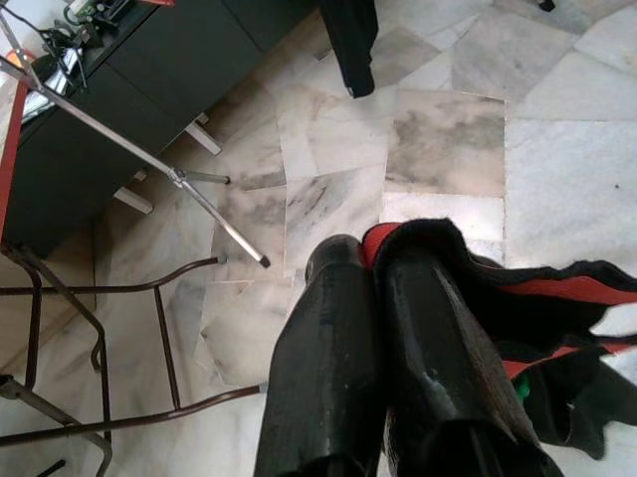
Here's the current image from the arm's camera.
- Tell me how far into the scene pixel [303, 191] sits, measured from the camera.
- Somewhere near 118.8 cm.
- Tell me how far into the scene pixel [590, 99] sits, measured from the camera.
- Somewhere near 89.2 cm.
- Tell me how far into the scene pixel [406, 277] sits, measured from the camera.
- Somewhere near 6.7 cm.
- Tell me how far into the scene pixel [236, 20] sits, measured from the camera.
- Somewhere near 114.8 cm.
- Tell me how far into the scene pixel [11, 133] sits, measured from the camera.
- Somewhere near 69.1 cm.
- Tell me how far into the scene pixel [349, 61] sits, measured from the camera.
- Somewhere near 103.3 cm.
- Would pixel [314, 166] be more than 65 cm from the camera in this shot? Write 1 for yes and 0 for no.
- 1
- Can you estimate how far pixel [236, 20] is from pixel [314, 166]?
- Roughly 47.6 cm in a straight line.
